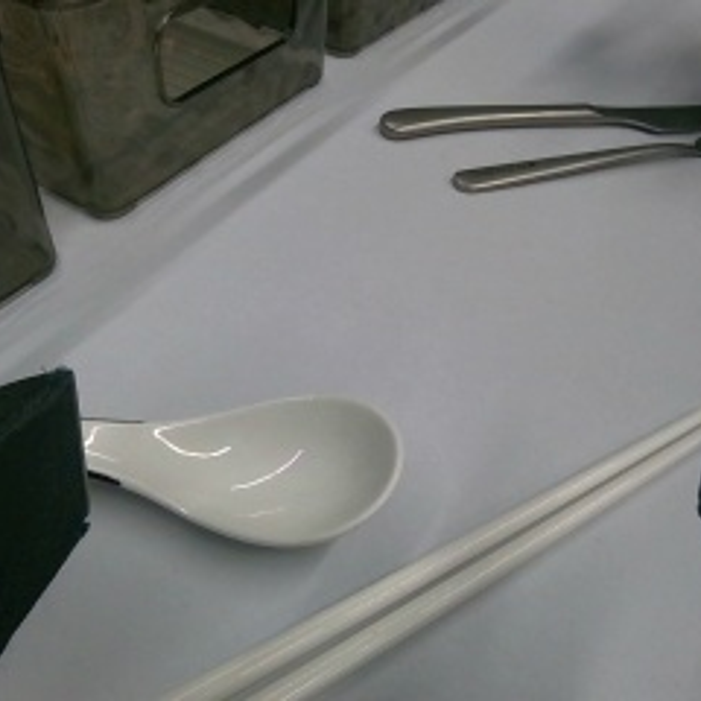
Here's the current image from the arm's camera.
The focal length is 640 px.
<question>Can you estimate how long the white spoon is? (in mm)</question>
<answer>It's about 67 millimeters long.</answer>
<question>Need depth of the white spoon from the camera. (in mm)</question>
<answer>It's about 173 millimeters away.</answer>
